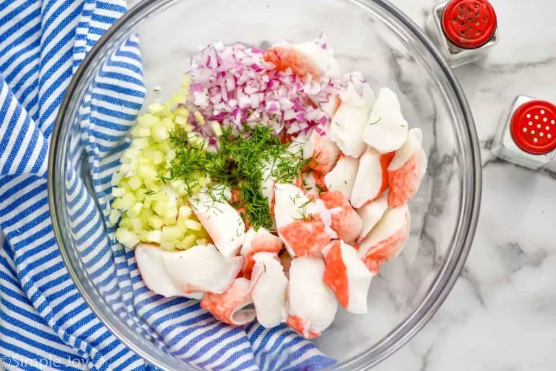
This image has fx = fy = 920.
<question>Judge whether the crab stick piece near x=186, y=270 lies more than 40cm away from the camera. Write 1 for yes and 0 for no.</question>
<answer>1</answer>
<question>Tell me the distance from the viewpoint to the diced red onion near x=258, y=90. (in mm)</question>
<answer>It's roughly 604mm from the lens.</answer>
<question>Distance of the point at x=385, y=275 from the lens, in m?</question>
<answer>Its depth is about 0.633m.</answer>
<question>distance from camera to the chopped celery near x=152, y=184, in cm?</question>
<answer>59.6cm or so.</answer>
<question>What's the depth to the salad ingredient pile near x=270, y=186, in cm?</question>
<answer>Somewhere near 59.3cm.</answer>
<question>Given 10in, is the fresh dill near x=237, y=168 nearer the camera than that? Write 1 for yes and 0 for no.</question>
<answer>0</answer>
